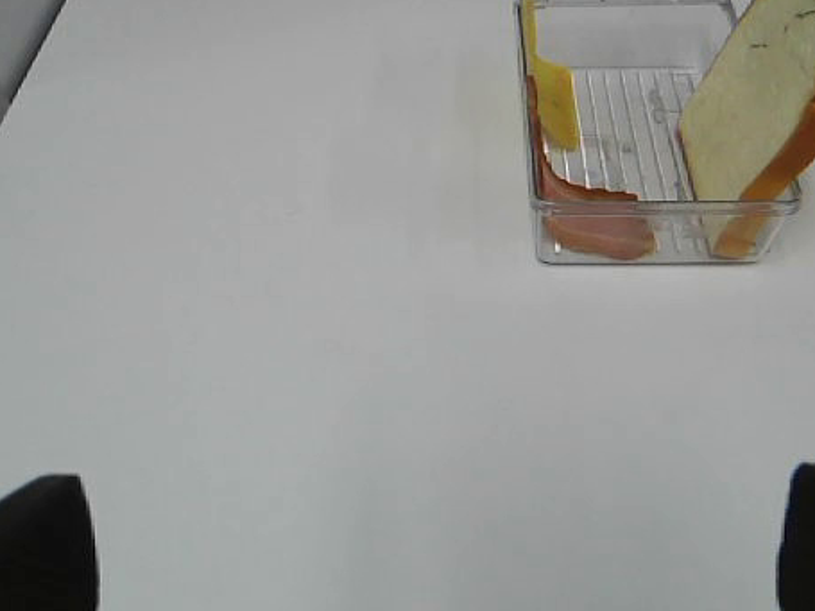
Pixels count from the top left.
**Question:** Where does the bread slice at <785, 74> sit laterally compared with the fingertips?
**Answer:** Something like 17.2cm to the right.

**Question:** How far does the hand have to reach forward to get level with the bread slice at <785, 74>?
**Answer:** Roughly 33.5cm.

